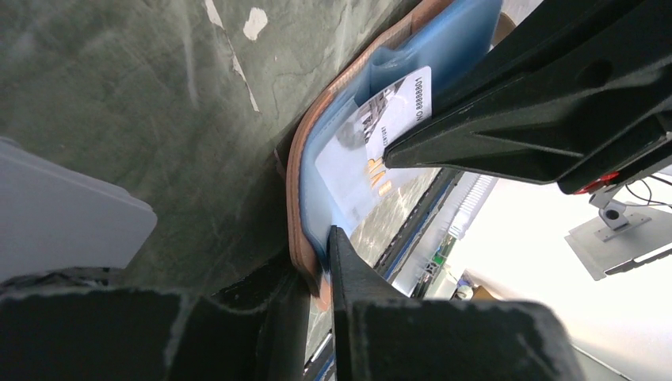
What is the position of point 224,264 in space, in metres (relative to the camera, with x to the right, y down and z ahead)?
(-0.036, 0.023, 0.112)

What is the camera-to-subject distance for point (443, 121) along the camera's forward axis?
0.451ft

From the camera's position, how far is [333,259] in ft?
0.34

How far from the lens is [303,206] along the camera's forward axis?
0.361ft

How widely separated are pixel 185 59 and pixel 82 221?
1.38 inches

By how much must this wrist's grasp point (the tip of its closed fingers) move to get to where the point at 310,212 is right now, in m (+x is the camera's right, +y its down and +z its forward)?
(-0.002, -0.011, -0.033)

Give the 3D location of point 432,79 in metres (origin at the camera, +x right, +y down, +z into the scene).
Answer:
(0.041, -0.048, 0.145)

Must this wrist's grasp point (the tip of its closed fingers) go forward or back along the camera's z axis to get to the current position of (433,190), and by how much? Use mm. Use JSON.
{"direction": "forward", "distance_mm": 217}

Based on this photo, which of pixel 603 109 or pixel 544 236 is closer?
pixel 603 109

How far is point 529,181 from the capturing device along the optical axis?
158 mm

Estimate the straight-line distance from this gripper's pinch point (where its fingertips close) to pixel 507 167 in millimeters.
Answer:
92

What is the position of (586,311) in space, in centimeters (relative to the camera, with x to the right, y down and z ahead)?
(140.1, 66.1, 188.2)

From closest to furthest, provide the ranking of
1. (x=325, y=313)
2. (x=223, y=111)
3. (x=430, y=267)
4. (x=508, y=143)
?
(x=223, y=111), (x=508, y=143), (x=325, y=313), (x=430, y=267)

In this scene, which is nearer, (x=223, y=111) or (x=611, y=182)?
(x=223, y=111)

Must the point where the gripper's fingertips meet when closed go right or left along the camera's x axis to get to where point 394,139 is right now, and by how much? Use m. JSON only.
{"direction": "right", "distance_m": 0.032}

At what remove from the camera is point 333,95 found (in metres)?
0.11

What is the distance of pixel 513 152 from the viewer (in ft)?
0.52

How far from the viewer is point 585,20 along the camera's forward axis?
0.11m

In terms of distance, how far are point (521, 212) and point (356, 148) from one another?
5.193 feet

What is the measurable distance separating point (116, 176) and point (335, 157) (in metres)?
0.08

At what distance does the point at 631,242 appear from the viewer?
0.68m

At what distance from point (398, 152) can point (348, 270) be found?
0.07 metres

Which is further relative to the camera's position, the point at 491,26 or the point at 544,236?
the point at 544,236

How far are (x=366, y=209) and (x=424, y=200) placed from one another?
19.1cm

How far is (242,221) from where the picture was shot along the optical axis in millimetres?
109

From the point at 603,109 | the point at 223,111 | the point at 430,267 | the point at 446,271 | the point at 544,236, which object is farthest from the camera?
the point at 544,236

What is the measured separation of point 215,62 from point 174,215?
3.8cm
